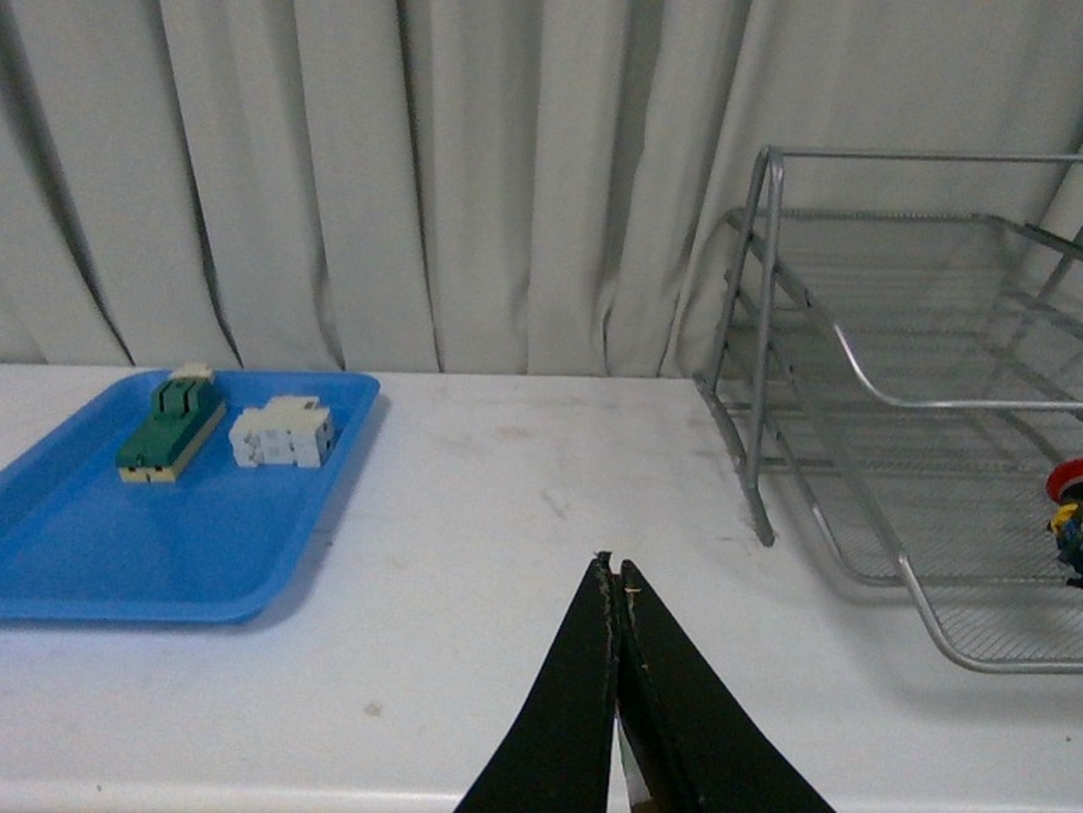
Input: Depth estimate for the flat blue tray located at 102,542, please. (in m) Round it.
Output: The camera is 0.50 meters from the flat blue tray located at 102,542.
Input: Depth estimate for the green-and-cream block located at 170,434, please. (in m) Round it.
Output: The camera is 0.57 meters from the green-and-cream block located at 170,434.
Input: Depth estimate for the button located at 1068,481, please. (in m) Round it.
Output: The camera is 0.38 meters from the button located at 1068,481.
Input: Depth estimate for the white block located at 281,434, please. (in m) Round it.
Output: The camera is 0.57 meters from the white block located at 281,434.
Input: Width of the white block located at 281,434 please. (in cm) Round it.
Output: Approximately 8 centimeters.
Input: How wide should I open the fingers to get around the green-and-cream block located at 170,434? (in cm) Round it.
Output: Maybe 5 centimeters.
